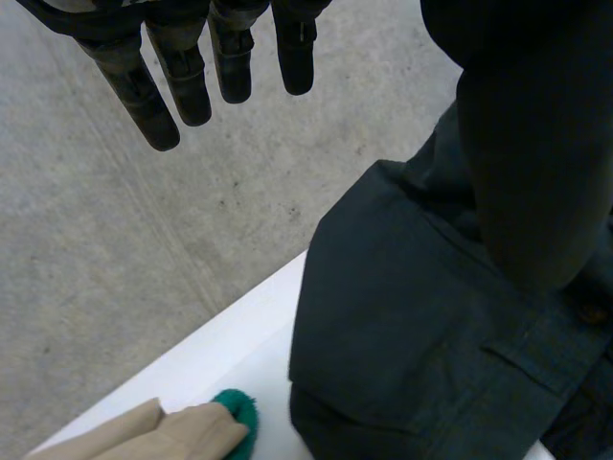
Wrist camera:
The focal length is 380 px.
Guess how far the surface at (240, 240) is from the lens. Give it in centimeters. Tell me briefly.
In camera coordinates, the surface at (240, 240) has a depth of 63.4 centimeters.
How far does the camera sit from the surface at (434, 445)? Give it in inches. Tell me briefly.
The estimated depth of the surface at (434, 445) from the camera is 7.9 inches.
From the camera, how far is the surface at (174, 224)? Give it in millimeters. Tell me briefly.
The distance between the lens and the surface at (174, 224) is 573 millimeters.
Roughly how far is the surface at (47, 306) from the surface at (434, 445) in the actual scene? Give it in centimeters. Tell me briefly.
The surface at (47, 306) and the surface at (434, 445) sit about 49.6 centimeters from each other.
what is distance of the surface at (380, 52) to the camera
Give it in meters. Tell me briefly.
The surface at (380, 52) lies at roughly 0.801 meters from the camera.
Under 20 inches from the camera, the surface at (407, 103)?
nope
